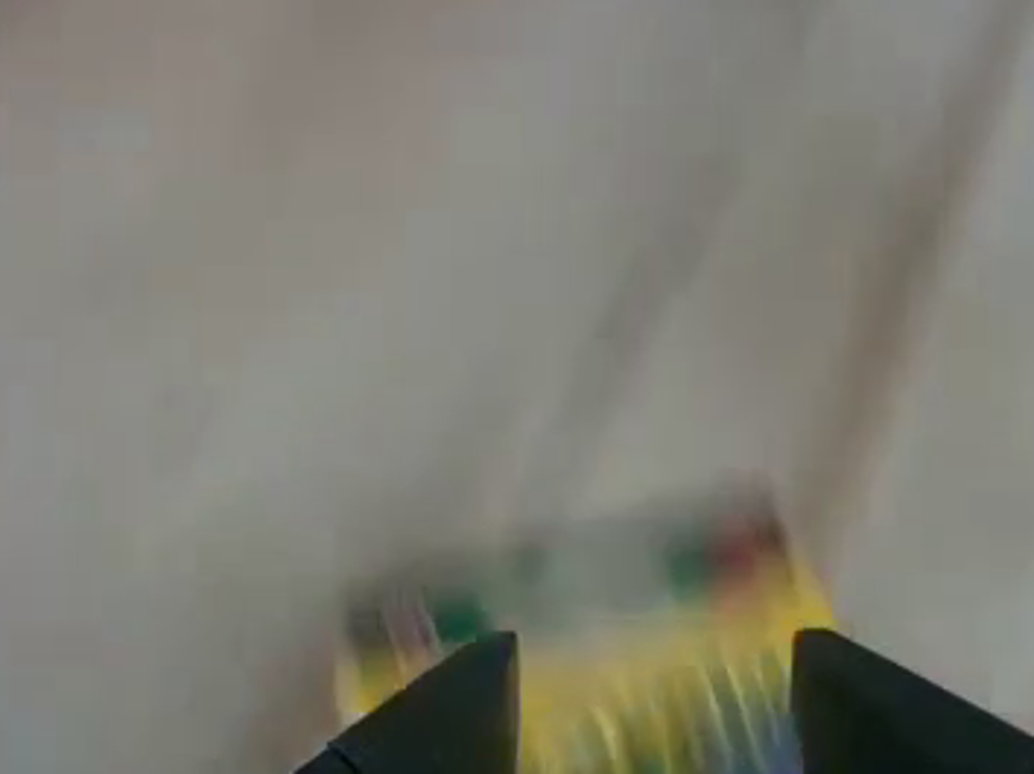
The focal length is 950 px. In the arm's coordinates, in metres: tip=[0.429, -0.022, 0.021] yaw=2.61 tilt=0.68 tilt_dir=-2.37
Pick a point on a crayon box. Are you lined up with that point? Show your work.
Crayon box: pixel (614, 740)
Going straight down, the gripper lands at: (620, 686)
Gap right in the image ≈ -0.001 m
Gap up in the image ≈ -0.008 m
Image right, in the arm's axes = (cos(yaw), sin(yaw)) = (cos(2.61), sin(2.61)) = (-0.862, 0.507)
Image up, in the arm's axes = (-sin(yaw), cos(yaw)) = (-0.507, -0.862)
Move = gap right * image right + gap up * image up = -0.001 * (-0.862, 0.507) + (-0.008) * (-0.507, -0.862) = (0.005, 0.006) m
Goal = tip + move = (0.429, -0.022) + (0.005, 0.006) = (0.434, -0.016) m
Distance to move = sqrt(0.005^2 + 0.006^2) = 0.008 m
Lined up (within 0.02 m)? 0.008 < 0.02, so yes
